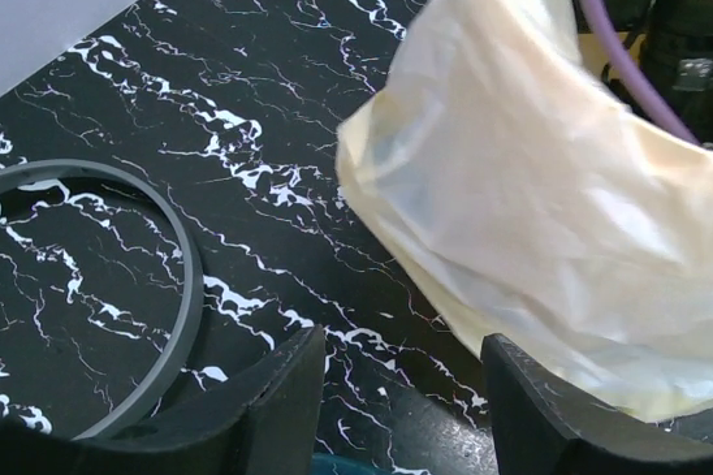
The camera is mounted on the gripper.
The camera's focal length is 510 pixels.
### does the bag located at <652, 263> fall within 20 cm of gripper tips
Yes

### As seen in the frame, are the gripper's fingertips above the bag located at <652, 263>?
No

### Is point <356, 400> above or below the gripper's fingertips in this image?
Below

